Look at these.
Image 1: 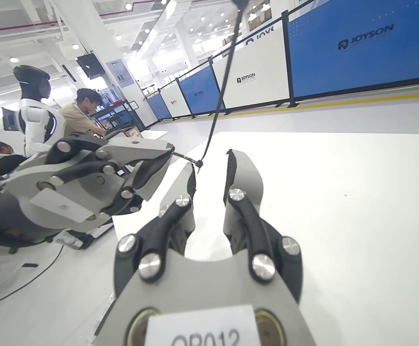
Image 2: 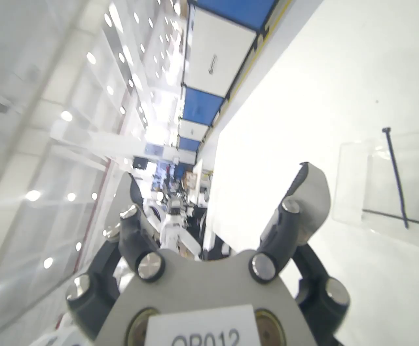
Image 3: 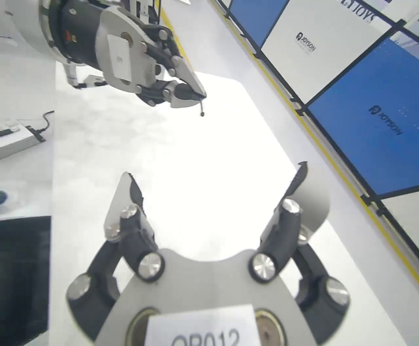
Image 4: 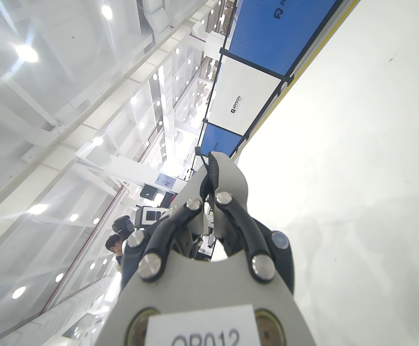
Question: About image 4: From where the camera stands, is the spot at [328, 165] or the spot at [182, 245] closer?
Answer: spot at [182, 245]

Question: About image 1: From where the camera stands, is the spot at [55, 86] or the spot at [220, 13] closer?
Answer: spot at [55, 86]

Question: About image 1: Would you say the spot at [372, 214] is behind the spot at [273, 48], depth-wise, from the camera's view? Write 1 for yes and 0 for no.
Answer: 0

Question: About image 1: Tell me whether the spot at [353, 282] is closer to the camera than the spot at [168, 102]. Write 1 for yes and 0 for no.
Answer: 1

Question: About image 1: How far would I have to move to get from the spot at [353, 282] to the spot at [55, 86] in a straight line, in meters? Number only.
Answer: 5.58

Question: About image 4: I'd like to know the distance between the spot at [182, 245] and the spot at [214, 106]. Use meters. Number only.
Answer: 2.50

